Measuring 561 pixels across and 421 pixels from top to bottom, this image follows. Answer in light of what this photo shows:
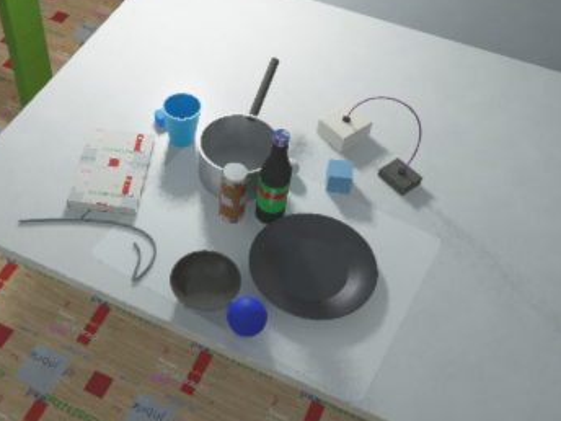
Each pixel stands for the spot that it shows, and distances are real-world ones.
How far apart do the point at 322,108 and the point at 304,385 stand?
69.9cm

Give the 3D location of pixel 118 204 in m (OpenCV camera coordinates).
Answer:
(-0.330, -0.012, 1.403)

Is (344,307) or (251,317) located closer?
(251,317)

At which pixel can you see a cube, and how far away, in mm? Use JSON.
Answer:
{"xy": [340, 177], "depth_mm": 1478}

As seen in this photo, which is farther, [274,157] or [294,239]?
[294,239]

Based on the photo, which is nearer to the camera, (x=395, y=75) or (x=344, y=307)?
(x=344, y=307)

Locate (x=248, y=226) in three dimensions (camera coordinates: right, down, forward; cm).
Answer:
(-6.6, 3.1, 143.5)

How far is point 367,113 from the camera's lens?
5.509ft

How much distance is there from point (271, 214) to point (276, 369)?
12.64 inches

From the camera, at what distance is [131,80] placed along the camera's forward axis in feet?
5.481

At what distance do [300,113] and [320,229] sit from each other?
346mm

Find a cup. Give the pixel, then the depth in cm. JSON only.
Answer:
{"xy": [181, 110], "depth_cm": 154.9}

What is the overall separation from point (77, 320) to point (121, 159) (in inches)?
39.42

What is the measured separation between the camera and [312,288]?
1355 millimetres

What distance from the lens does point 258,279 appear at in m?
1.335

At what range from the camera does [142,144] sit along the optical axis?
151.3 cm

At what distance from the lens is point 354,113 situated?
63.39 inches

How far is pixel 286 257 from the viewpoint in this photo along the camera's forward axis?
1393 mm

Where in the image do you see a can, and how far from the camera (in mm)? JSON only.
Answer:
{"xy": [234, 193], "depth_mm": 1353}

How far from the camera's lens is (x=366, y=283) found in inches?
53.61

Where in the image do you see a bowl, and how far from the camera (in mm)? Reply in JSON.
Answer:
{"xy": [206, 279], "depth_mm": 1338}
